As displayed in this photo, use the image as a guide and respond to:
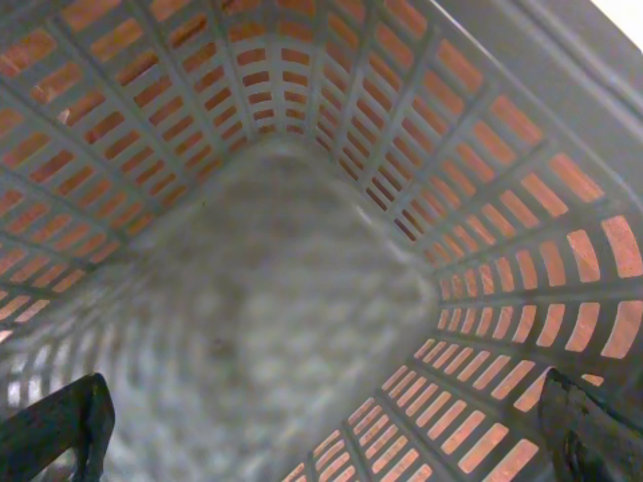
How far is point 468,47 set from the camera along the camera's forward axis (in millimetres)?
177

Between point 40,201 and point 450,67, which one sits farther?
point 40,201

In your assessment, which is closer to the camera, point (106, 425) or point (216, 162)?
point (106, 425)

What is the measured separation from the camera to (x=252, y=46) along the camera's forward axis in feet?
0.902

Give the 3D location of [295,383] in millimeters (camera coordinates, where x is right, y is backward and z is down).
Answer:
(-22, -364, 119)

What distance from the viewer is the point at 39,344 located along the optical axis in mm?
366

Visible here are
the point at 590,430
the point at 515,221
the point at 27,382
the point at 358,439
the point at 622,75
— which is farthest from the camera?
the point at 27,382

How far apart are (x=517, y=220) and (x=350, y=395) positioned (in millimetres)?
209

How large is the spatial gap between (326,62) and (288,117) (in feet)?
0.307

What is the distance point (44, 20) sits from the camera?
0.589 feet

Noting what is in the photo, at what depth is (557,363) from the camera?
19.8cm

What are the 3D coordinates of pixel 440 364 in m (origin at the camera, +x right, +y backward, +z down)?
(0.081, -0.295, 0.085)

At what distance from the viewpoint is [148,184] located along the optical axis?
0.328 m

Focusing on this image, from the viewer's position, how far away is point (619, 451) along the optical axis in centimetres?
6.8

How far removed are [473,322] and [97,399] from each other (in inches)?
10.24

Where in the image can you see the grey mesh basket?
[543, 268]

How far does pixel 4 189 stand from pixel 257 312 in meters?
0.201

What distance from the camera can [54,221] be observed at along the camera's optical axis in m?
0.286
